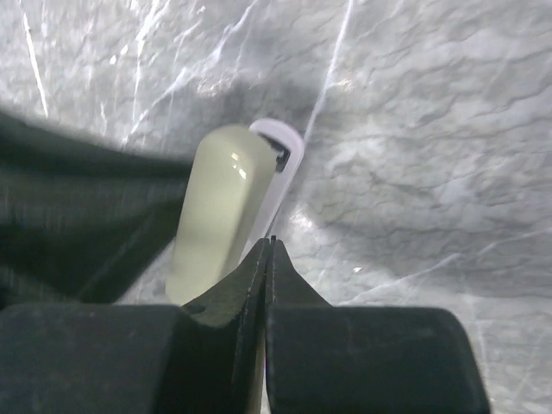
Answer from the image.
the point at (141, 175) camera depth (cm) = 14.6
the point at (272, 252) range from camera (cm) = 12.6
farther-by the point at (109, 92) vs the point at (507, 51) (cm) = 7.8
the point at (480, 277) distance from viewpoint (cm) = 14.8
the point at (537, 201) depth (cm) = 13.2
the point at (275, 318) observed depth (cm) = 3.3
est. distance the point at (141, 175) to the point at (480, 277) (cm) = 15.5
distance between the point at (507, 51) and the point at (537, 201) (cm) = 5.9
